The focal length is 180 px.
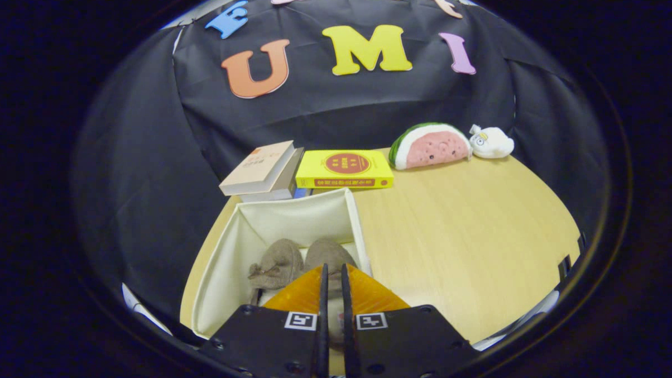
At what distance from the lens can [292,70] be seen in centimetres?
58.5

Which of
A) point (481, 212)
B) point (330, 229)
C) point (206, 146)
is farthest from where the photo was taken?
point (206, 146)

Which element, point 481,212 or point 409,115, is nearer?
point 481,212

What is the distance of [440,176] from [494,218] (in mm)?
231

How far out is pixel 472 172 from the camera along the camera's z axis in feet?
1.53

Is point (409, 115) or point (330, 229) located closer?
point (330, 229)

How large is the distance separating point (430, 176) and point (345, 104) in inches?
18.74

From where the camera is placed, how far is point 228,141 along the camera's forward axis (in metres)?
0.76

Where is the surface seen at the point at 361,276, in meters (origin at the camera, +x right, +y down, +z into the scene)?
(0.018, 0.073, 0.116)

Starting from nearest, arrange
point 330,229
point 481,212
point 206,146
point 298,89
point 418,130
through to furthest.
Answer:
point 330,229 → point 481,212 → point 418,130 → point 298,89 → point 206,146

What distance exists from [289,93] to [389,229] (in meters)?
0.71

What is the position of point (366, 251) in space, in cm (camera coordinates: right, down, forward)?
(5.7, 13.3, 31.2)

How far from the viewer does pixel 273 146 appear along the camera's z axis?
61.2 centimetres

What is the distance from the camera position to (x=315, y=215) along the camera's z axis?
0.827 feet

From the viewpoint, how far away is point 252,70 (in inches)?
22.48

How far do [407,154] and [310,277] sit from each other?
1.580ft

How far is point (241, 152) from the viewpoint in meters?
0.80

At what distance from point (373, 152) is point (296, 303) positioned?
55.3 cm

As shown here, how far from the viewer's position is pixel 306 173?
46.8 cm

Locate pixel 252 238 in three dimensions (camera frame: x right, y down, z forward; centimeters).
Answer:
(-14.1, 9.5, 26.7)

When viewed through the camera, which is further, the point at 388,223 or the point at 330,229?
the point at 388,223

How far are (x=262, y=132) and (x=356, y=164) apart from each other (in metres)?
0.51

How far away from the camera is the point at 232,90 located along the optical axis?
2.004 ft
